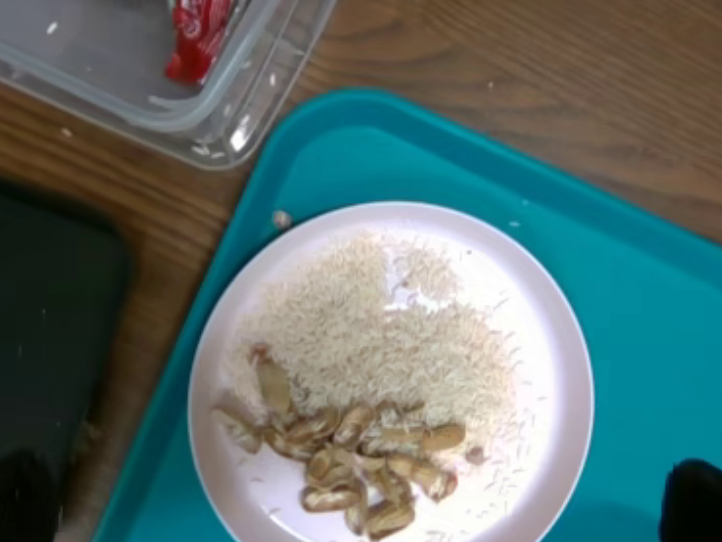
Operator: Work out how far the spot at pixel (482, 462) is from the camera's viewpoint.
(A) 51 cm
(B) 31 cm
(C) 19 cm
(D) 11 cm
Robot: B
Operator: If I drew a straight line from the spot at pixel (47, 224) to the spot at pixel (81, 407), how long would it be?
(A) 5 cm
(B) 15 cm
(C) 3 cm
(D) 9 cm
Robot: D
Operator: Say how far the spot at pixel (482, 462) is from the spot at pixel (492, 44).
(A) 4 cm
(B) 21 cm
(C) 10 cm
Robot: B
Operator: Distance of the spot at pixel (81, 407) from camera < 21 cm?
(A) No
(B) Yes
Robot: A
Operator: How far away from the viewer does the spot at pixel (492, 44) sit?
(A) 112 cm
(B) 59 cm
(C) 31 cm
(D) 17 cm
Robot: C
